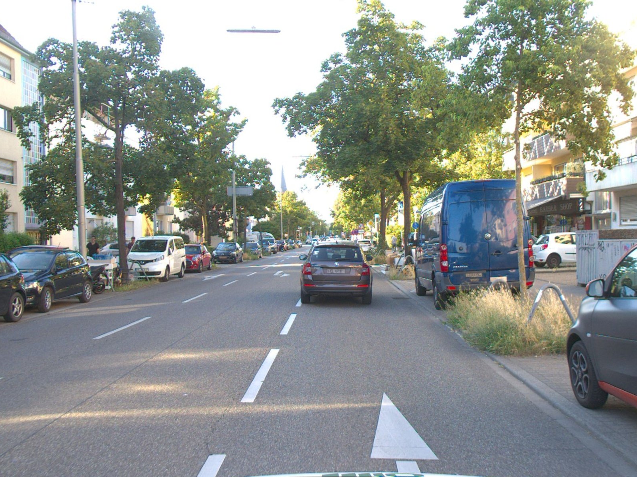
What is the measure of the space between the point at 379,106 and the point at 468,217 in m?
13.4

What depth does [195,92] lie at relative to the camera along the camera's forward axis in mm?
26770

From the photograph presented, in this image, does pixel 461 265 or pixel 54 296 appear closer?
pixel 461 265

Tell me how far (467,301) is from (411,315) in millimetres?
2168

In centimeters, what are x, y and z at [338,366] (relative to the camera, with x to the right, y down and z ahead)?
(24, 148, 782)

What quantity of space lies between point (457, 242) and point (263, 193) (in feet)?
140

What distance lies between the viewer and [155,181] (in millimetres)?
28731

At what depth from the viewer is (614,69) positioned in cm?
900

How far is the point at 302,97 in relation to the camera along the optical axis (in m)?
26.1

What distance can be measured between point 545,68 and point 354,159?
50.7 feet

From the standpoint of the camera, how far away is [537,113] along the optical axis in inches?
404

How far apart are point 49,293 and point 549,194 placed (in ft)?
99.4

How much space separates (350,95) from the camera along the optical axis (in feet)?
99.3

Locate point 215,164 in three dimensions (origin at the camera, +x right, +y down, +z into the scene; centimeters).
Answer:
(-591, -405, 3695)

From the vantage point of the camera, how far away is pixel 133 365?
799cm

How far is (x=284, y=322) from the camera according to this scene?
12.0m

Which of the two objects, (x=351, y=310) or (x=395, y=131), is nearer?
(x=351, y=310)

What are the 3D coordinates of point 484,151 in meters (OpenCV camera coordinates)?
(12.53, -6.29, 48.18)

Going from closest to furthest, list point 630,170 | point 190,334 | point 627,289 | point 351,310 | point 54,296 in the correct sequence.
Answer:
point 627,289
point 190,334
point 351,310
point 54,296
point 630,170

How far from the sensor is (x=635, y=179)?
27292 millimetres

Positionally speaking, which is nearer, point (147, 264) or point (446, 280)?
point (446, 280)

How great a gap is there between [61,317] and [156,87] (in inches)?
483

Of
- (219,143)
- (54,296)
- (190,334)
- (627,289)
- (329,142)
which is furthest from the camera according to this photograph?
(219,143)
